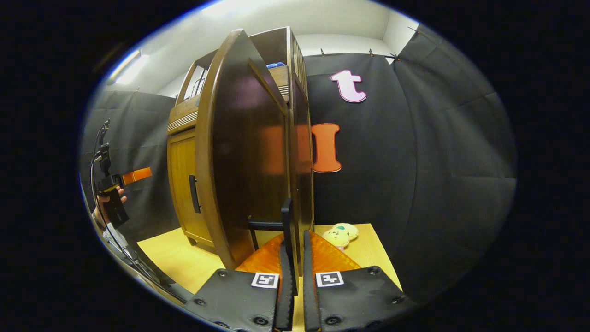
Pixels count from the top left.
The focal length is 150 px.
Give the depth of the point at [414, 173] relative to the camera.
A) 0.34m B) 1.19m C) 0.18m D) 0.63m
D)
Estimate the extra distance from the camera to the point at [415, 186] compared with the point at [229, 165].
A) 0.91m B) 0.51m C) 1.61m
B)
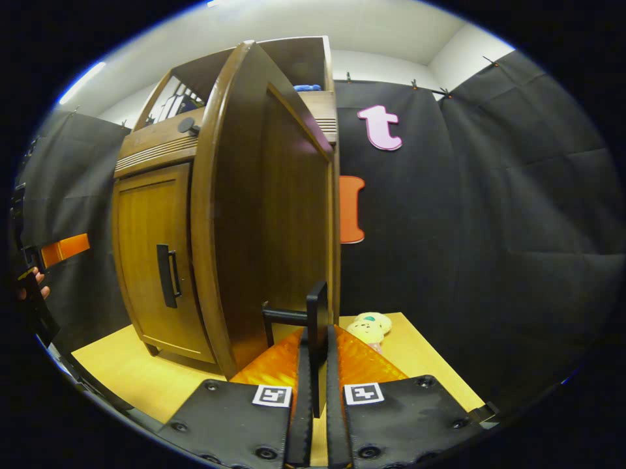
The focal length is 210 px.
Give the depth of the point at [394, 283] relative to the camera.
A) 1.92m B) 2.97m C) 1.24m D) 0.80m
D)
Estimate the extra distance from the camera to the point at [449, 223] compared with the point at [340, 347].
A) 0.41m B) 0.26m C) 0.66m
C)
